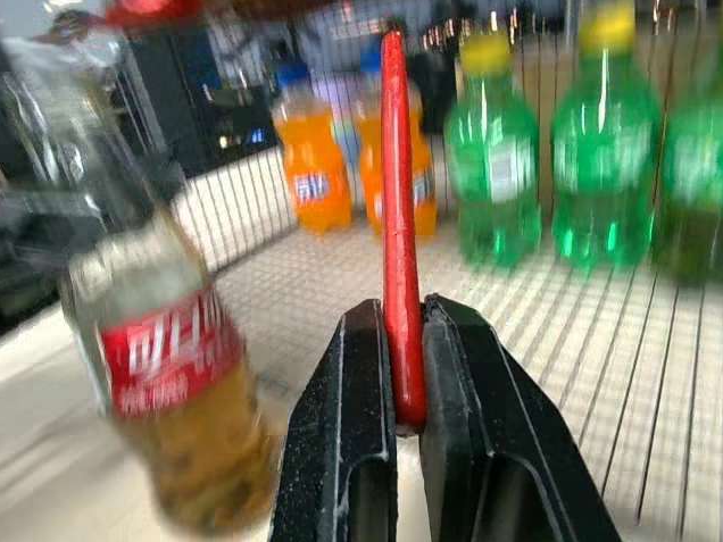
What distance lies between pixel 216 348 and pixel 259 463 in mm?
59

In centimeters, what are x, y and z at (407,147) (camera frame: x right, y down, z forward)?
(1.0, -2.7, 9.8)

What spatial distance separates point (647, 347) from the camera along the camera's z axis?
0.799ft

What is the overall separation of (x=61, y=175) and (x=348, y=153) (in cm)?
33.4

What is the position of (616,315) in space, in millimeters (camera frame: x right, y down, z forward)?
(155, 27, 273)

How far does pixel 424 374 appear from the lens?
7.7cm

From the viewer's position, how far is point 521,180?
29.5 cm

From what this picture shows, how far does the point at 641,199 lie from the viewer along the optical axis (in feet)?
0.89

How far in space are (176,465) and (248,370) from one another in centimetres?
4.3

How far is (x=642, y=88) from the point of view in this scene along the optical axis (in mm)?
261

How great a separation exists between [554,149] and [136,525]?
309mm

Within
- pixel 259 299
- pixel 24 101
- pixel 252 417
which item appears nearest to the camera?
pixel 24 101

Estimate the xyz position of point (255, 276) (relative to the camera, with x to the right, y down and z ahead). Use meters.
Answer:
(-0.097, 0.005, 0.409)

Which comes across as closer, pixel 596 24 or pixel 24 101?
pixel 24 101

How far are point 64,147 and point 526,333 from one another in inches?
9.78

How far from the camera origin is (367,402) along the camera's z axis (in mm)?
64

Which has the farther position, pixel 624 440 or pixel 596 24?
pixel 596 24

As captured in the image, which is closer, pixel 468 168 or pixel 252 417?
pixel 252 417

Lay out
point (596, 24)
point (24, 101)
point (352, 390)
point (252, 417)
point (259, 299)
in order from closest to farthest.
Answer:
point (352, 390) → point (24, 101) → point (252, 417) → point (596, 24) → point (259, 299)

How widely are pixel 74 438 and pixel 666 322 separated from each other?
35.1 centimetres

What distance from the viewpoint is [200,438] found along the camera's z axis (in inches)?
6.46

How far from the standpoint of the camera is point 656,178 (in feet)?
0.88

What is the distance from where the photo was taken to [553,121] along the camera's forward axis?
11.37 inches
